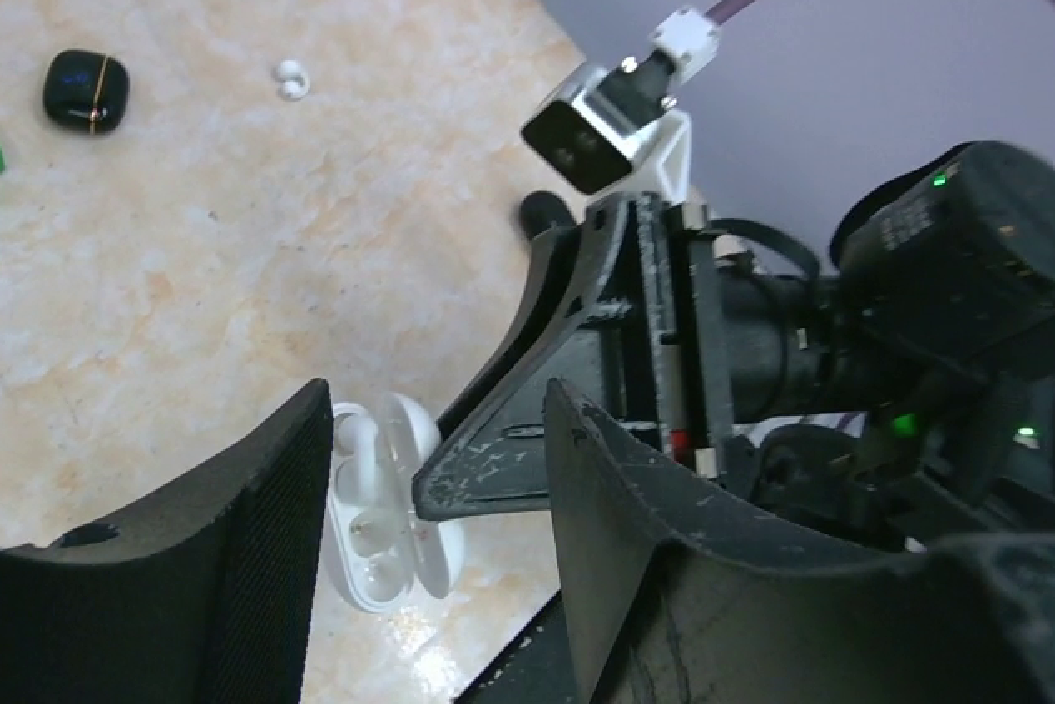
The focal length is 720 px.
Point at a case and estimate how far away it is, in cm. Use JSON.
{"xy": [385, 525], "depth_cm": 22.5}
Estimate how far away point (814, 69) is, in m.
0.566
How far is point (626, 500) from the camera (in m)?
0.086
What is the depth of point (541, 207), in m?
0.520
